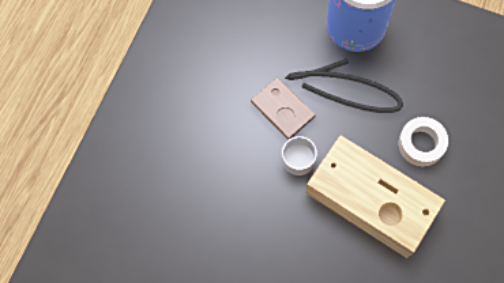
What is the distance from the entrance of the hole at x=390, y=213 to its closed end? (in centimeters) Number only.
2.0
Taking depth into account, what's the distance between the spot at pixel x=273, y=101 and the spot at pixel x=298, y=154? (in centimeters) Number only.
7.0
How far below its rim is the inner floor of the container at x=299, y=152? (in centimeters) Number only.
2.2
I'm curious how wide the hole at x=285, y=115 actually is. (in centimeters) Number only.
2.1
